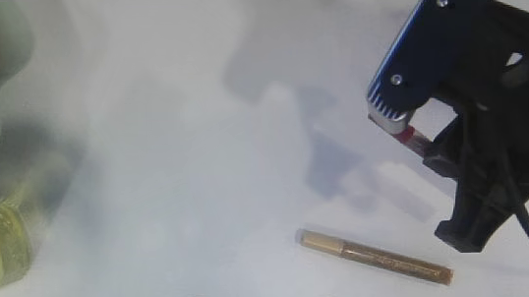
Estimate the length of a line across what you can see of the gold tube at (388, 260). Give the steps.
Physical size ≈ 12.7 cm
Endpoints: (301, 237), (451, 278)
Size in the image = √((451 − 301)² + (278 − 237)²) = 156 px
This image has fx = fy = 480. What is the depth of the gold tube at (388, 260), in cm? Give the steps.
Depth = focal length × physical size / size in the image = 480 × 12.7 / 156 = 39.1 cm
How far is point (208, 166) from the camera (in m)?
0.379
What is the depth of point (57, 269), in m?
0.362
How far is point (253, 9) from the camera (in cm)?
38.6
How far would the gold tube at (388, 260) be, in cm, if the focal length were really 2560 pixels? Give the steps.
Depth = focal length × physical size / size in the image = 2560 × 12.7 / 156 = 208.4 cm
